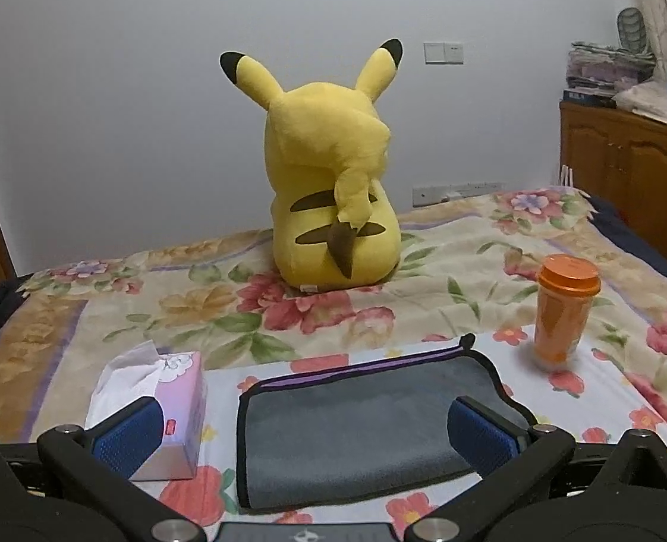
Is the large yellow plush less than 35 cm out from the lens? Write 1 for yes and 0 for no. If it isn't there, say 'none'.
0
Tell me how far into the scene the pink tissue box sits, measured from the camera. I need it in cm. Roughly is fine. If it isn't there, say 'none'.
42
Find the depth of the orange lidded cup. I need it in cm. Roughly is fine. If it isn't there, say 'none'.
46
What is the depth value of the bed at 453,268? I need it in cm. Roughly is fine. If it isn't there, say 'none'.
81
